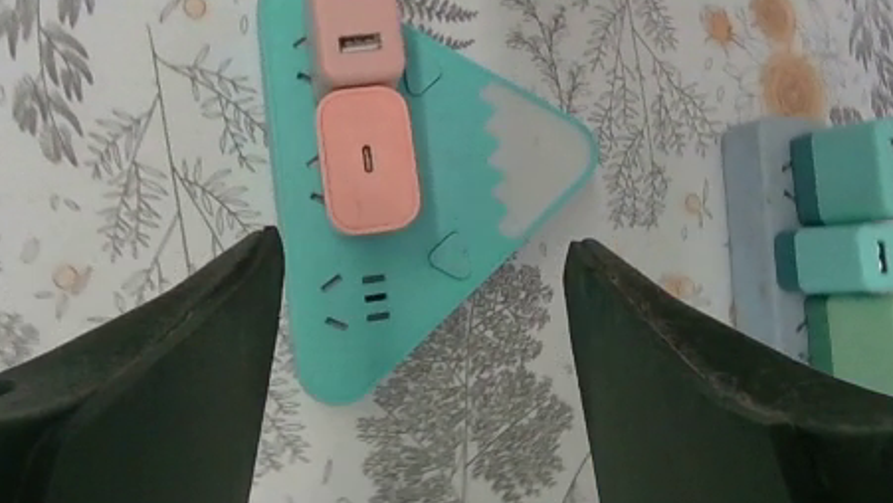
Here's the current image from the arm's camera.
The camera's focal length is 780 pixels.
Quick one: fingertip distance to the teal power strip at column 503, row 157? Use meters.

~0.134 meters

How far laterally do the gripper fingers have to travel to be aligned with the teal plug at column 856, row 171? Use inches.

right by 6.9 inches

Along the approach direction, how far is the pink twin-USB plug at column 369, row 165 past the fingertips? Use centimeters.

~6.2 centimeters

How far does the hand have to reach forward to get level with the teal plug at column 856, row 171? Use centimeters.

~11.8 centimeters

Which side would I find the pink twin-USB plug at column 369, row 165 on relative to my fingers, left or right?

left

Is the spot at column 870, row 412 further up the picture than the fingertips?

no

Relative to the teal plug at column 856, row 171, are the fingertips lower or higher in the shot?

lower

